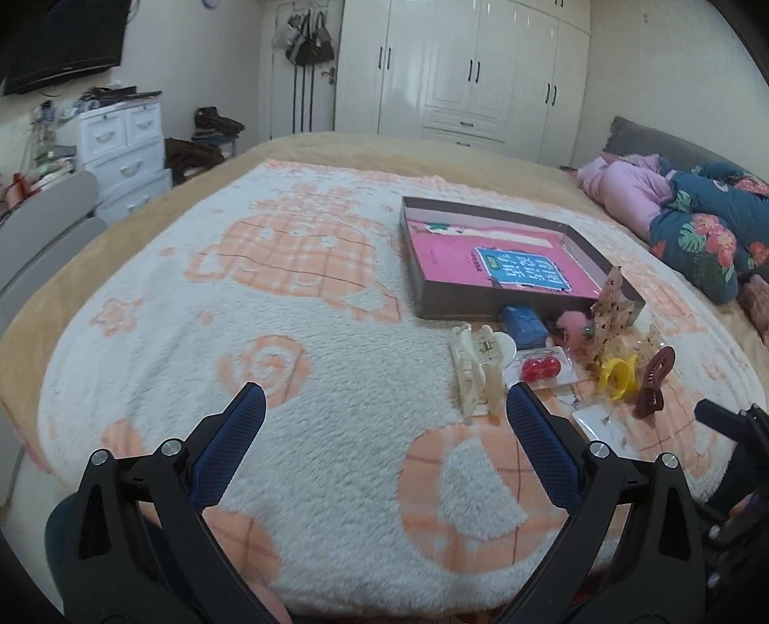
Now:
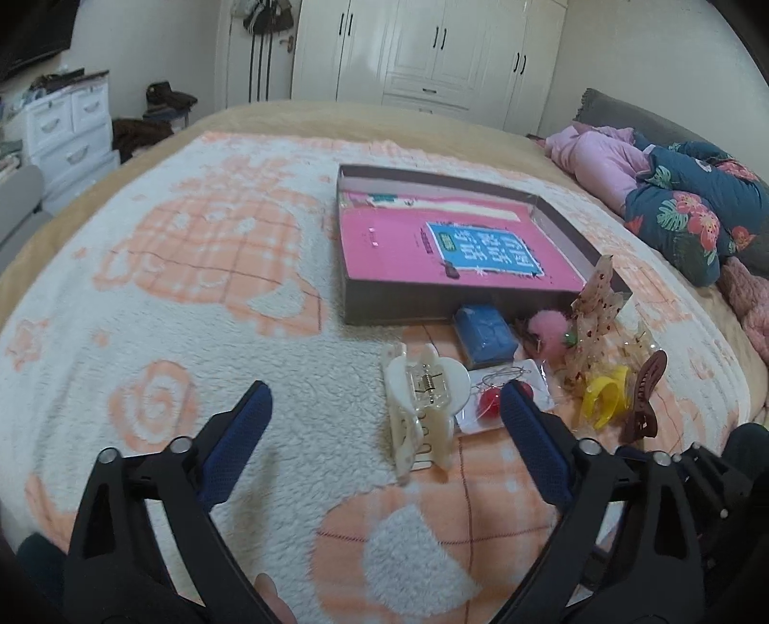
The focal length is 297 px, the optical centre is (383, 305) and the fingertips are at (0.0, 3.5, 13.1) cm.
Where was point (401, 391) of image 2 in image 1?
[469, 350]
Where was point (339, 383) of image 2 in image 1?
[419, 354]
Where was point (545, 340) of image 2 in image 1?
[570, 332]
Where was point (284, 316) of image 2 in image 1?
[371, 309]
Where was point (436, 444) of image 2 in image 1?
[491, 397]
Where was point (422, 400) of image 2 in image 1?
[483, 357]
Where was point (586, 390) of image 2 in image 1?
[601, 368]
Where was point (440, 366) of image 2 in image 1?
[495, 337]
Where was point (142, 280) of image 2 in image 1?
[240, 277]
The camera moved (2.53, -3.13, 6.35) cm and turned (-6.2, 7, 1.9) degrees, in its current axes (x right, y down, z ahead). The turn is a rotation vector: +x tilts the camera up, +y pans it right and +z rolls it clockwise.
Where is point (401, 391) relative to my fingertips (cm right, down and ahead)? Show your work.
In image 1: (469, 350)
Lens distortion: small
Without the rotation = (469, 350) rotated by (6.2, -7, -1.9) degrees = (431, 315)
Parallax in y = 315 - 391 = -76 px
Pixels from centre = 315 - 305 = 10 px
Depth = (focal length * move down - pixels from centre * move ahead) / parallax = (297 * (-3.13) - 10 * 6.35) / (-76) = (-929.61 - 63.5) / (-76) = -993.11 / (-76) = 13.1 cm
Right of the camera = (x - centre x) * depth / focal length = (401 - 383) * 13.1 / 297 = 0.8 cm
Down from the camera = (y - centre y) * depth / focal length = (391 - 305) * 13.1 / 297 = 3.8 cm
Offset = (right, down, depth) - fingertips = (0.8, 3.8, 13.1) - (0.0, 3.5, 13.1) = (0.8, 0.3, 0.0) cm
Would closing now pinch that exact spot? yes
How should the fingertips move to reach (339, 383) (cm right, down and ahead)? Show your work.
In image 1: (419, 354)
Lens distortion: small
Without the rotation = (419, 354) rotated by (6.2, -7, -1.9) degrees = (383, 321)
Parallax in y = 321 - 383 = -62 px
Pixels from centre = 321 - 305 = 16 px
Depth = (focal length * move down - pixels from centre * move ahead) / parallax = (297 * (-3.13) - 16 * 6.35) / (-62) = (-929.61 - 101.6) / (-62) = -1031.21 / (-62) = 16.6 cm
Right of the camera: about -2.6 cm
Down from the camera: about 4.5 cm
Offset = (right, down, depth) - fingertips = (-2.6, 4.5, 16.6) - (0.0, 3.5, 13.1) = (-2.6, 1.0, 3.5) cm
Would closing now pinch that exact spot? no
